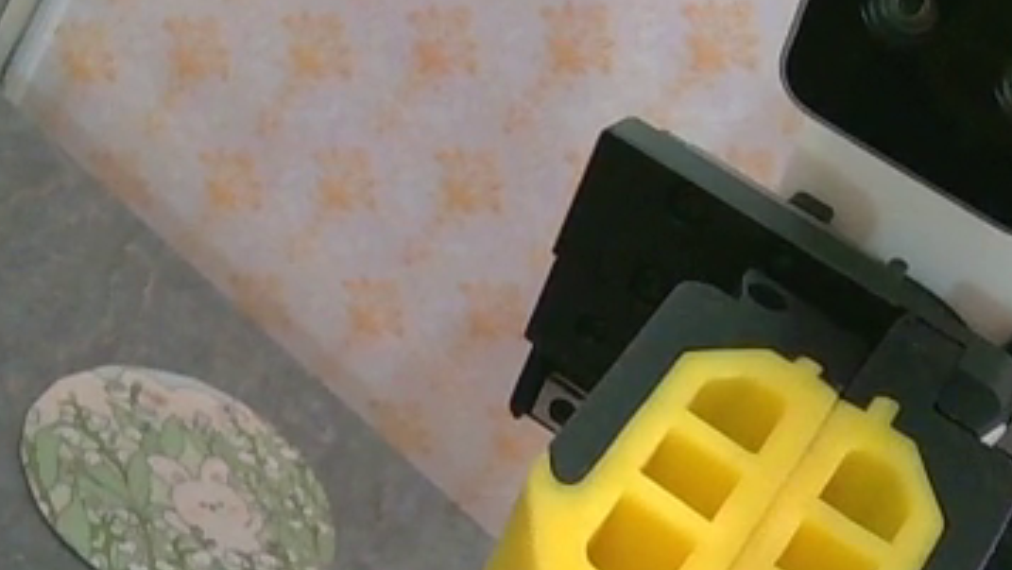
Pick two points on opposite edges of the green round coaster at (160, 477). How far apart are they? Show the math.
Actual span ≈ 17.8 cm
Edges: (27, 417), (326, 567)
Apparent span = sqrt((326 - 27)^2 + (567 - 417)^2) = 335 px
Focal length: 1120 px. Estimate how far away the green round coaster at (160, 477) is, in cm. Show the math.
Depth = focal length * actual span / apparent span = 1120 * 17.8 / 335 = 59.5 cm
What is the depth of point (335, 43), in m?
0.774
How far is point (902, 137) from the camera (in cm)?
14.0
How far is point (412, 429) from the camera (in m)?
0.856
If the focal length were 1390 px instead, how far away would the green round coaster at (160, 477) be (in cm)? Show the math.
Depth = focal length * actual span / apparent span = 1390 * 17.8 / 335 = 73.9 cm
